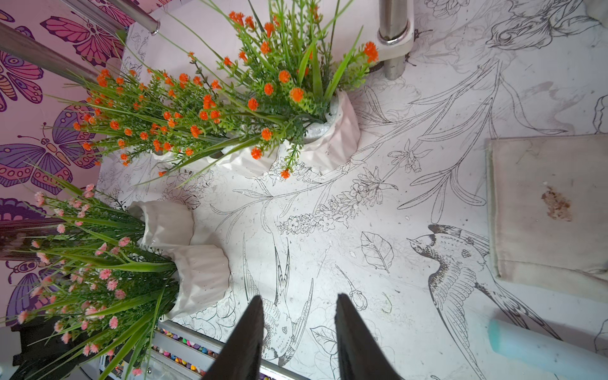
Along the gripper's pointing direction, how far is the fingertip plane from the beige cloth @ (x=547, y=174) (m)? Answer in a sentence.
Measured along the approach axis, the fingertips are short of the beige cloth @ (x=547, y=174) by 0.120 m.
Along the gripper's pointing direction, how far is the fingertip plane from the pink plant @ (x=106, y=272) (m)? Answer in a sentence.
Measured along the approach axis, the fingertips are short of the pink plant @ (x=106, y=272) by 0.088 m.
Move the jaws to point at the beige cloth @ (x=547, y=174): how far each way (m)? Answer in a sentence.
Relative to where the gripper currently aims, the beige cloth @ (x=547, y=174) lies 0.229 m to the right and 0.009 m up.
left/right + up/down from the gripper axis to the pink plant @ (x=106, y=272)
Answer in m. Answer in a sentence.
The alignment correction needed for the pink plant @ (x=106, y=272) in the gripper's own frame is 0.190 m to the left and 0.077 m down.
